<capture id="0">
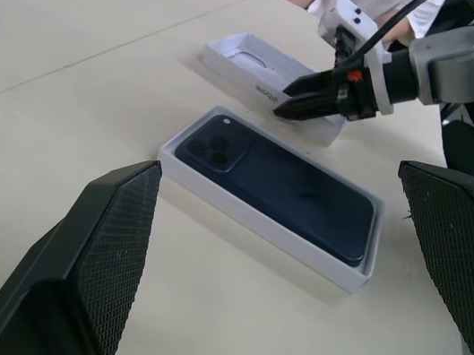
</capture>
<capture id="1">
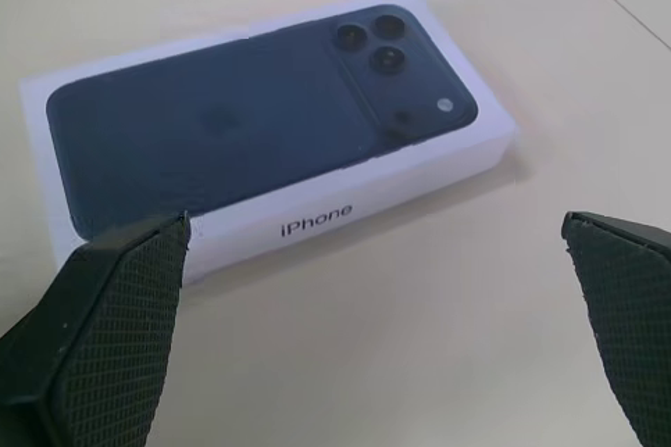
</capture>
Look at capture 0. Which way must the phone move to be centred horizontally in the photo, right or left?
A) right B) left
B
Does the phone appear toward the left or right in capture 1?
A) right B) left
B
